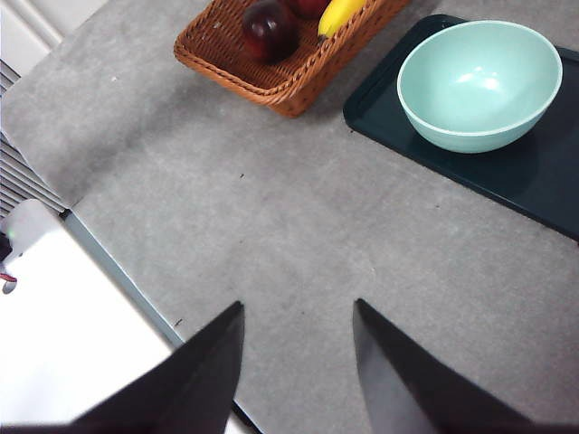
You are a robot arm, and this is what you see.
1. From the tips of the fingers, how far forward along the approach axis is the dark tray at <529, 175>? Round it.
Close to 21 centimeters.
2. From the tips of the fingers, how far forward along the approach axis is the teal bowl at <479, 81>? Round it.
Close to 29 centimeters.
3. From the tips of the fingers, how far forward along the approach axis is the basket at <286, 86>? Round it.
Close to 29 centimeters.
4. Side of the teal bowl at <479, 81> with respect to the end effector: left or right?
Right!
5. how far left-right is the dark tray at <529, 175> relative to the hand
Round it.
Looks like 19 centimeters to the right.
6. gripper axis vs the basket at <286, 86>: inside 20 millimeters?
no
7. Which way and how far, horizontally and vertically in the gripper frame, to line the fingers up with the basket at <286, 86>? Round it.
In gripper coordinates, pointing the fingers straight at the basket at <286, 86> calls for a shift of 1 centimeter to the left and 5 centimeters up.
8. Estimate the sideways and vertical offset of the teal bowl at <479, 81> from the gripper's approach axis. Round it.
It's 17 centimeters to the right and 5 centimeters up.
